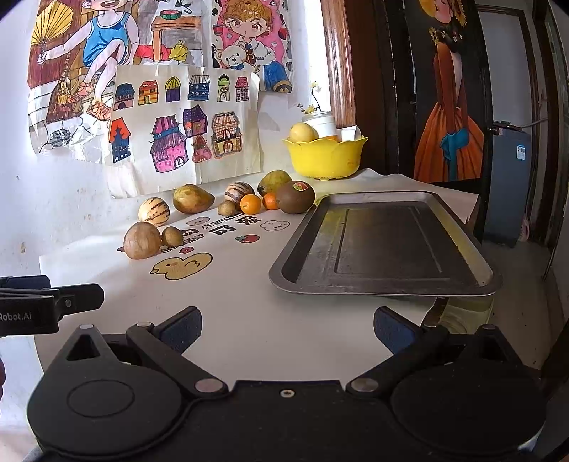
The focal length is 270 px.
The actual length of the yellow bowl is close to 165 mm.
